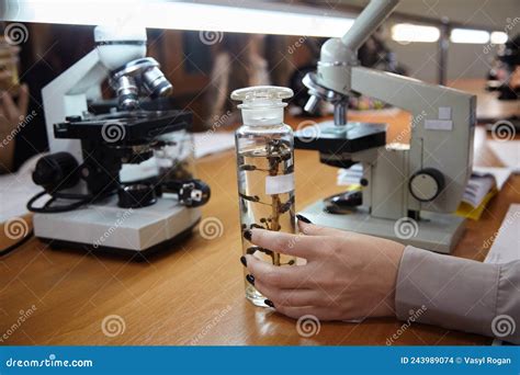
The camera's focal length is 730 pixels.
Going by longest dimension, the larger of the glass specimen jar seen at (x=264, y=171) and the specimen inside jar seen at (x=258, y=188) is the glass specimen jar.
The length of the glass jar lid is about 6.5cm.
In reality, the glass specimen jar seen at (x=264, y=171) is 5.8cm wide.
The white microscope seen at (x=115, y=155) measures 20.1cm across.
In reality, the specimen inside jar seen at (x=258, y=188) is 5.7cm wide.
